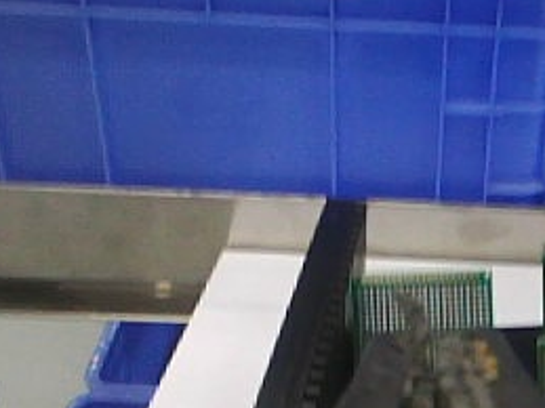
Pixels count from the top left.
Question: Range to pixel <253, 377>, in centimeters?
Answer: Depth: 53.0cm.

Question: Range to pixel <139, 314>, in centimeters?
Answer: Depth: 70.2cm.

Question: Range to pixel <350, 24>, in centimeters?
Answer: Depth: 57.6cm.

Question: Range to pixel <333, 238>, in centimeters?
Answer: Depth: 46.5cm.

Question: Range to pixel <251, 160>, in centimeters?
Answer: Depth: 64.0cm.

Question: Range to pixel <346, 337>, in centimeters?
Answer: Depth: 42.2cm.

